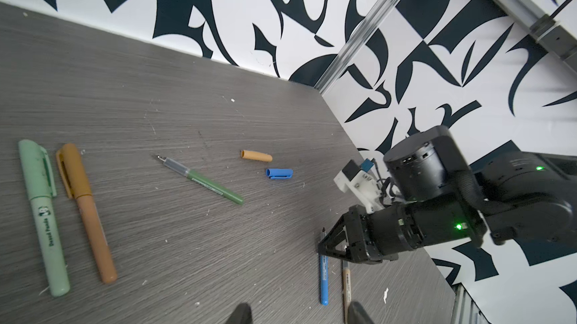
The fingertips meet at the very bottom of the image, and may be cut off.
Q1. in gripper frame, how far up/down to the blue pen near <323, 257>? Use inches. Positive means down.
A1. 6.6

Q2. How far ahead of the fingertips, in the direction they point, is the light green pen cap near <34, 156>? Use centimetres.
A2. 13.5

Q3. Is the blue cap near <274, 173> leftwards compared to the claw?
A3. yes

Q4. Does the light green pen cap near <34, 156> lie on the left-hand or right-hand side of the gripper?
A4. left

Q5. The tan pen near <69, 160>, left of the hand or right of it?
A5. left

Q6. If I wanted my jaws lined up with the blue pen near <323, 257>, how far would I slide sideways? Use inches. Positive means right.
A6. 1.8

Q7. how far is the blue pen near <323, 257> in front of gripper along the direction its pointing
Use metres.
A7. 0.215

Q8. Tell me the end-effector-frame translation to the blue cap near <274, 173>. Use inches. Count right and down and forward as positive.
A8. [-1.4, 2.6, 11.9]

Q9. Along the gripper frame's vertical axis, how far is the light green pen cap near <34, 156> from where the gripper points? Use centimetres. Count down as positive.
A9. -2.1

